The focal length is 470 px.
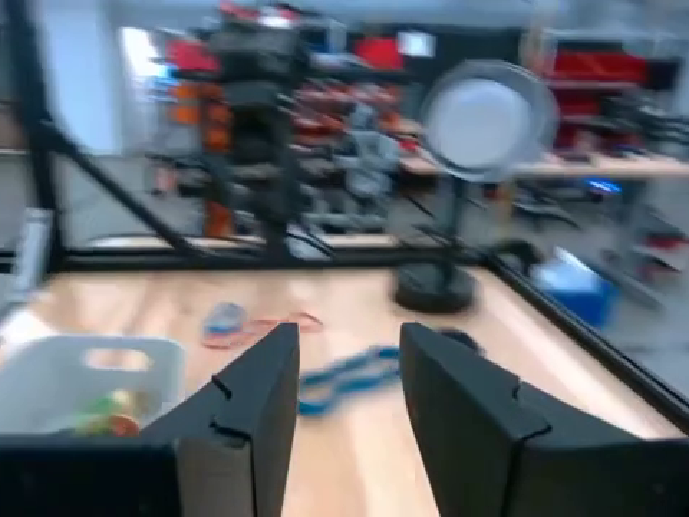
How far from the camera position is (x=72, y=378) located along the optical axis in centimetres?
39.1

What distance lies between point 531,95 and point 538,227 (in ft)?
10.872

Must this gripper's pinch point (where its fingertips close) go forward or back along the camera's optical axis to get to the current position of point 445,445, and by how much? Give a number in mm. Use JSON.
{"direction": "back", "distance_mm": 27}

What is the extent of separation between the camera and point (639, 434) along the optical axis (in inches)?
17.06

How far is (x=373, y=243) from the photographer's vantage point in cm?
86.4

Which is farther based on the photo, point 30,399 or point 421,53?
point 421,53

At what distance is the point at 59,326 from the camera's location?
1.840ft

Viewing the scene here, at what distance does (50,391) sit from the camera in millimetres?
386

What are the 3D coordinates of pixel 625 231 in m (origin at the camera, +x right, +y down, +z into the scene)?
(1.559, -0.148, 2.752)

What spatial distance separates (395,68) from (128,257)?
1716 millimetres

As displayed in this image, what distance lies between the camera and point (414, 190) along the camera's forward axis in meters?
3.026

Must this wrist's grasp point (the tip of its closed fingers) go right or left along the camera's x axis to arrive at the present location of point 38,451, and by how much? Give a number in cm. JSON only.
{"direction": "left", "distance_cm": 2.4}

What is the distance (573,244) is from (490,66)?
3064 mm

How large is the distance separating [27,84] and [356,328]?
0.570 metres

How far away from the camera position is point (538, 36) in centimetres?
387.5

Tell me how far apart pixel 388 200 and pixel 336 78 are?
2.154 ft

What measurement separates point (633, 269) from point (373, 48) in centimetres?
198.5

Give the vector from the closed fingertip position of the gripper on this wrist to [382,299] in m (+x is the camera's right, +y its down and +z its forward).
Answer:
(0.052, 0.040, 0.571)

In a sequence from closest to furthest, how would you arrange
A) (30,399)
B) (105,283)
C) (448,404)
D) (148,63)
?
(448,404)
(30,399)
(105,283)
(148,63)

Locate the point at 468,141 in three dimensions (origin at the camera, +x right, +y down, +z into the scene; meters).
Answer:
(0.130, -0.124, 0.509)

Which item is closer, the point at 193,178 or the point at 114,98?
the point at 193,178

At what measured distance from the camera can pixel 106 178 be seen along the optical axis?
2.284 feet

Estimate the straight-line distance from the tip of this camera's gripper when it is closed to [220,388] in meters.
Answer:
0.043

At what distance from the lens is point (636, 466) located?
0.043 metres

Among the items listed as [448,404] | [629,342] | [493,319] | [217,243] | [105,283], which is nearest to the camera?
[448,404]

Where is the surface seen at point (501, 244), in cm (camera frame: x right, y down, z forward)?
(26.4, -2.3, 82.0)

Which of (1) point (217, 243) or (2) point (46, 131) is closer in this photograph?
(2) point (46, 131)
